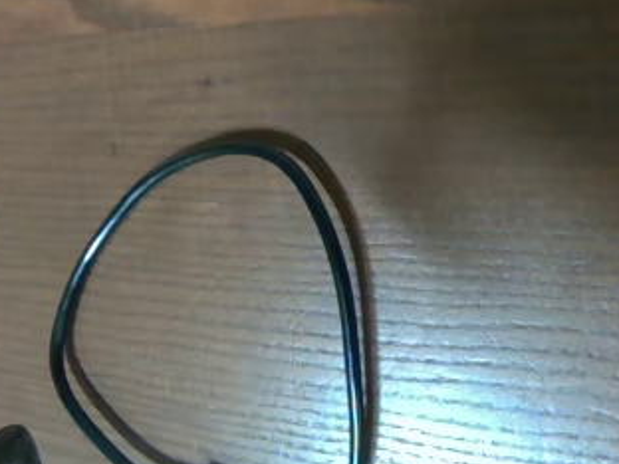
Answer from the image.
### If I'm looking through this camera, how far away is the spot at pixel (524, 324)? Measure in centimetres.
about 16.1 centimeters

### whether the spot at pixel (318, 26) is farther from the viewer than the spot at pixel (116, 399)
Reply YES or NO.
NO

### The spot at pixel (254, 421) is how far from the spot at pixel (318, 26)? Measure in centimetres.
about 11.4 centimeters

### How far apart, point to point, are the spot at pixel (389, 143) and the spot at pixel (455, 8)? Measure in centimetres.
about 3.7 centimeters

